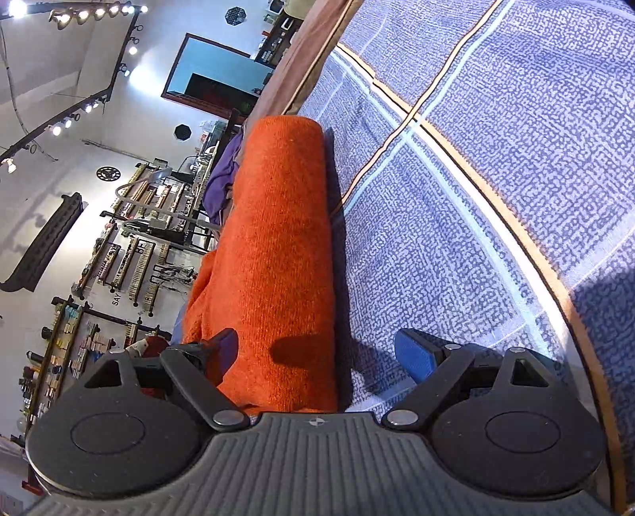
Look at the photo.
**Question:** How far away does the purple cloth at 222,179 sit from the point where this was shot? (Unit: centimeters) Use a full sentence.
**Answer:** The distance from the camera to the purple cloth at 222,179 is 100.7 cm.

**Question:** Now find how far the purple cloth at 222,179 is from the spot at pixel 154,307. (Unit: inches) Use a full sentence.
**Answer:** The straight-line distance between the spot at pixel 154,307 and the purple cloth at 222,179 is 98.6 in.

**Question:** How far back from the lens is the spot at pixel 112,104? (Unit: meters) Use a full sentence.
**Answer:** The spot at pixel 112,104 lies at roughly 3.561 m from the camera.

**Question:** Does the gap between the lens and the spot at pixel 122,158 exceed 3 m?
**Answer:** Yes.

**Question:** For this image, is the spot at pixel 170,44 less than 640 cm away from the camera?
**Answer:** Yes.

